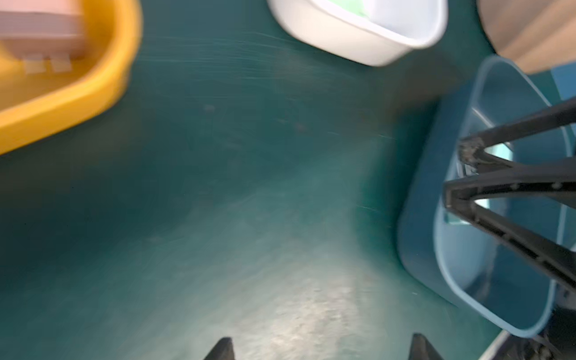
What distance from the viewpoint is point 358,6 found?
10.47 inches

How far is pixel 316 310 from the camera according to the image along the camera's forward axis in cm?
25.2

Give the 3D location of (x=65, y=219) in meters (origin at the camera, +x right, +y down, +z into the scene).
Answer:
(-0.135, 0.022, 0.203)

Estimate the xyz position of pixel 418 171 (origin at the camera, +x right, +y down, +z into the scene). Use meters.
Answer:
(0.129, -0.007, 0.283)

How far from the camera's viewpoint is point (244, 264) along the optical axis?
237mm

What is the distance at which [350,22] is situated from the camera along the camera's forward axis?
22.1cm

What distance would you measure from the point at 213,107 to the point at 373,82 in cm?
16.0

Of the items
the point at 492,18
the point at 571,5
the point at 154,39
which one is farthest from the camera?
the point at 492,18

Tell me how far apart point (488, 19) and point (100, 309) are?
0.47m

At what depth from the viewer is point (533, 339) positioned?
1.062 feet

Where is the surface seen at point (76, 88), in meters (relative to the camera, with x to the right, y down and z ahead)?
(-0.100, -0.042, 0.154)

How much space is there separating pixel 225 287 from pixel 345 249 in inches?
4.08

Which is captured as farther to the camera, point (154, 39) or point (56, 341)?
point (154, 39)

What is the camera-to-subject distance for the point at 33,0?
0.18 m

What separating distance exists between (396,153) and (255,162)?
5.75 inches

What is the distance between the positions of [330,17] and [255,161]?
0.12 meters

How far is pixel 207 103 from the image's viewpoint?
238 mm

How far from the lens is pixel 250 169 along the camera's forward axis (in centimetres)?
24.5

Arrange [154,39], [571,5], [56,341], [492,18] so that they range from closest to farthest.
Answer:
[56,341] → [154,39] → [571,5] → [492,18]

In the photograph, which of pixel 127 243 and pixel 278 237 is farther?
pixel 278 237

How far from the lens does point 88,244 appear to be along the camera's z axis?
0.21 meters

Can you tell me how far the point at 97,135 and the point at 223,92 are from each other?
0.09 metres

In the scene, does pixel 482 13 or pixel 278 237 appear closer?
pixel 278 237
